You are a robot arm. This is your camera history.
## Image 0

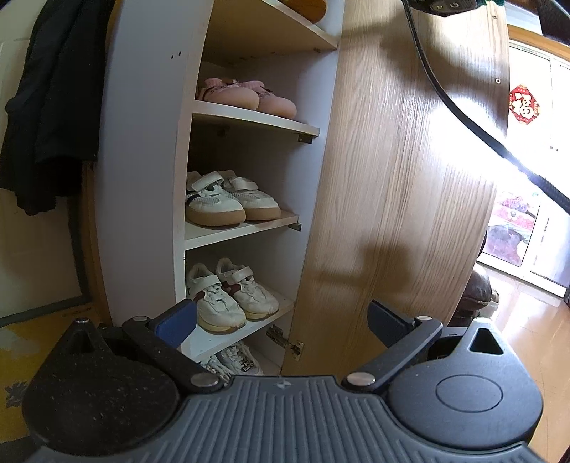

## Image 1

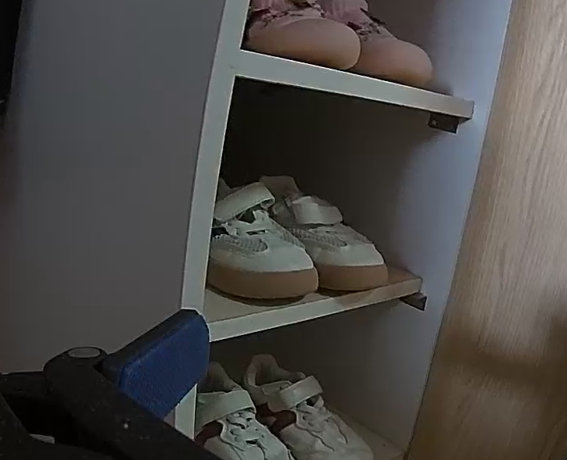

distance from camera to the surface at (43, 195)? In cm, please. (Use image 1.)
48.3 cm
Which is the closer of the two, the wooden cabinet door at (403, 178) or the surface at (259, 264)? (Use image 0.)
the wooden cabinet door at (403, 178)
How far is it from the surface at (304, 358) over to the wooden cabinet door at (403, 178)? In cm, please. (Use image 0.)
43.5 cm
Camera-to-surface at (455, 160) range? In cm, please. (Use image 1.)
48.6 cm
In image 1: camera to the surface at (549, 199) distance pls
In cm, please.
42.6 cm
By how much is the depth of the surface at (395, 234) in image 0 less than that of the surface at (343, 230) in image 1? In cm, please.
9.0 cm
